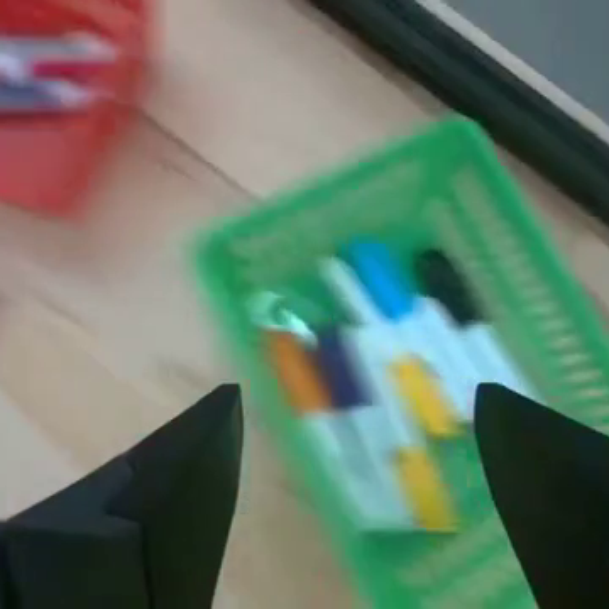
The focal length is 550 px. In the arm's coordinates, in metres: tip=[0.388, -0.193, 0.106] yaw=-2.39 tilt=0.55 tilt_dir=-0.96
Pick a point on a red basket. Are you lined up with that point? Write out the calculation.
Red basket: at (24, 159)
Spot straight below the gripper: (308, 405)
Error right in the picture ≈ -0.124 m
Error up in the picture ≈ 0.103 m
Picture right, in the arm's axes = (cos(yaw), sin(yaw)) = (cos(-2.39), sin(-2.39)) = (-0.731, -0.683)
Picture up, in the arm's axes = (-sin(yaw), cos(yaw)) = (0.683, -0.731)
Move = error right × picture right + error up × picture up = -0.124 × (-0.731, -0.683) + 0.103 × (0.683, -0.731) = (0.161, 0.009) m
New position = tip + move = (0.388, -0.193) + (0.161, 0.009) = (0.549, -0.184) m
Length of the move = √(0.161² + 0.009²) = 0.161 m
Lined up (within 0.02 m)? 0.161 ≥ 0.02, so no
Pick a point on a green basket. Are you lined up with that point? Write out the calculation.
Green basket: at (427, 195)
Spot straight below the gripper: (308, 405)
Error right in the picture ≈ 0.047 m
Error up in the picture ≈ 0.084 m
Picture right, in the arm's axes = (cos(yaw), sin(yaw)) = (cos(-2.39), sin(-2.39)) = (-0.731, -0.683)
Picture up, in the arm's axes = (-sin(yaw), cos(yaw)) = (0.683, -0.731)
Move = error right × picture right + error up × picture up = 0.047 × (-0.731, -0.683) + 0.084 × (0.683, -0.731) = (0.023, -0.094) m
New position = tip + move = (0.388, -0.193) + (0.023, -0.094) = (0.411, -0.287) m
Length of the move = √(0.023² + (-0.094)²) = 0.097 m
Lined up (within 0.02 m)? 0.097 ≥ 0.02, so no
